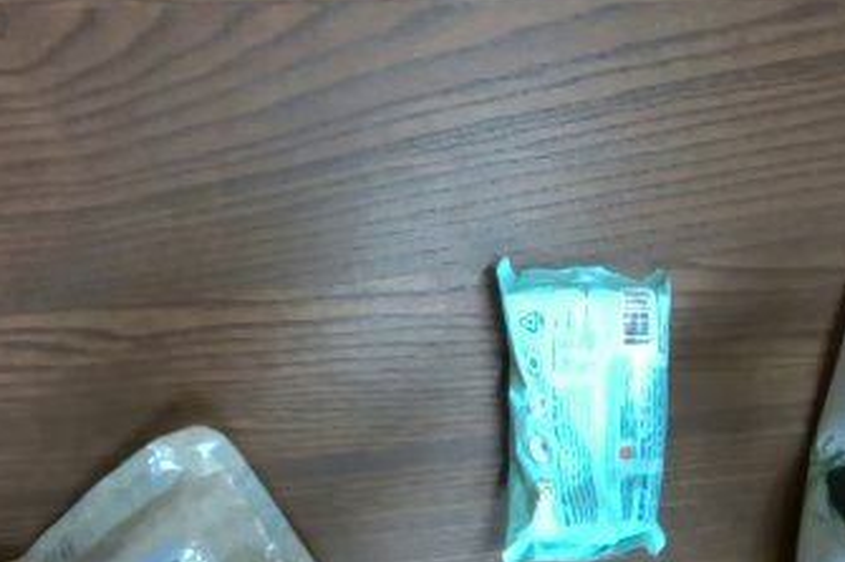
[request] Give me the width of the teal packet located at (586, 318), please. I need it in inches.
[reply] 2.7
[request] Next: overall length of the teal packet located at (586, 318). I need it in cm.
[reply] 12.6
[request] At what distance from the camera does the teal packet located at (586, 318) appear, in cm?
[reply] 34.8
